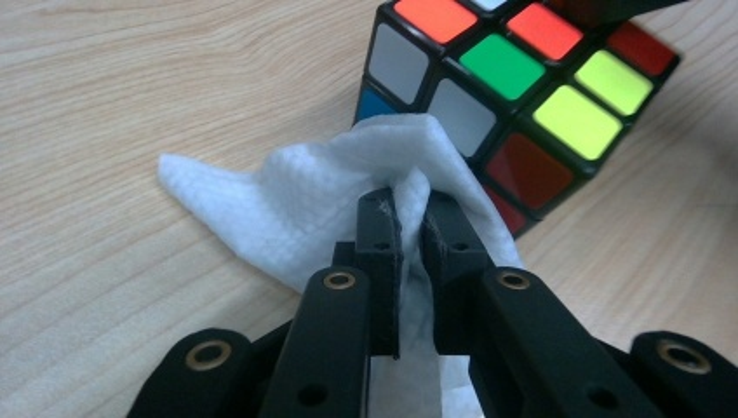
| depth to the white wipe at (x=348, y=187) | 9.8 cm. |
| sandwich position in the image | No sandwich in this image. |
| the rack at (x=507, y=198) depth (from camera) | Not in frame. |
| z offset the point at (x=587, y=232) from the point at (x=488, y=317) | 6.7 cm. |
